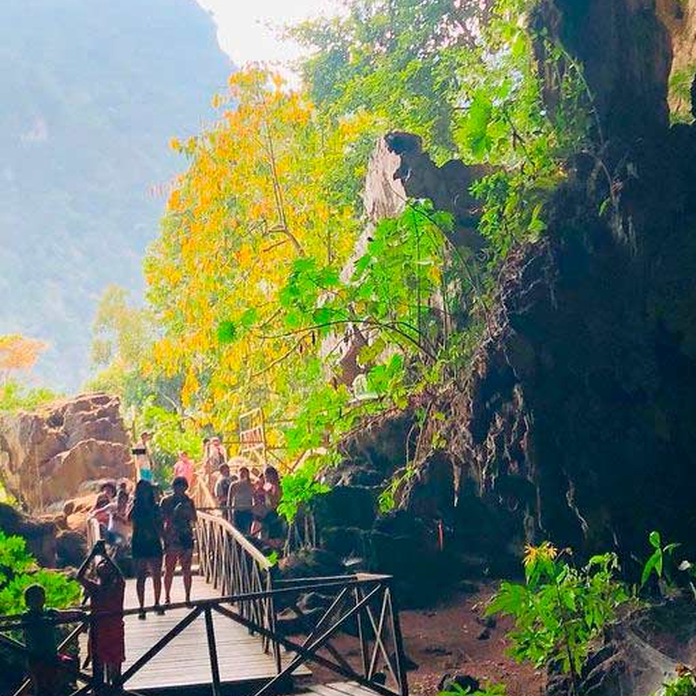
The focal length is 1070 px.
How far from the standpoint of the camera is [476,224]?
650 inches

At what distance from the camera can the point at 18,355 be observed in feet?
155

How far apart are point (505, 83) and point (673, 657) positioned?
860cm

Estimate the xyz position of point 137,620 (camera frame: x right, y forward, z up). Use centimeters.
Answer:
(-256, 1315, -326)

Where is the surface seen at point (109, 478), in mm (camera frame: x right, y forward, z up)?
(-5594, 25120, -3029)

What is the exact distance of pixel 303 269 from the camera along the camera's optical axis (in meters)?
15.6

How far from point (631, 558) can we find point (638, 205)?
12.8 feet

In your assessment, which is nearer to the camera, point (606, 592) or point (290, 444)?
point (606, 592)

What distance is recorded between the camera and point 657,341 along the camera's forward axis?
12.5m

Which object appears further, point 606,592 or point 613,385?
point 613,385

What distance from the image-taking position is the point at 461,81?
19.9 metres

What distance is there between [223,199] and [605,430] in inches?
500

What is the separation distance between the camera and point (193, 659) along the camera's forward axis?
11.7 m

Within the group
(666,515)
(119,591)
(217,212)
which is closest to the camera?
(119,591)

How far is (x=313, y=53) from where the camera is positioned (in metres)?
31.3

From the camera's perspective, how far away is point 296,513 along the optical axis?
15.8m

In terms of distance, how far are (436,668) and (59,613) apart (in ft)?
17.7

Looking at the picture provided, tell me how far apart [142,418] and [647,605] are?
25.1 meters

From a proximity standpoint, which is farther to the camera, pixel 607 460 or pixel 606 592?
pixel 607 460

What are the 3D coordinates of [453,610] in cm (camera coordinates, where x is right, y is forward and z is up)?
(127, 1390, -320)

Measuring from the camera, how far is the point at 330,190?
23.9 metres

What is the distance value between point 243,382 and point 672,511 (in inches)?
426

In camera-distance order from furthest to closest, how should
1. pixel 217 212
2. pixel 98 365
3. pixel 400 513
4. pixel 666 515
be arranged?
pixel 98 365 → pixel 217 212 → pixel 400 513 → pixel 666 515
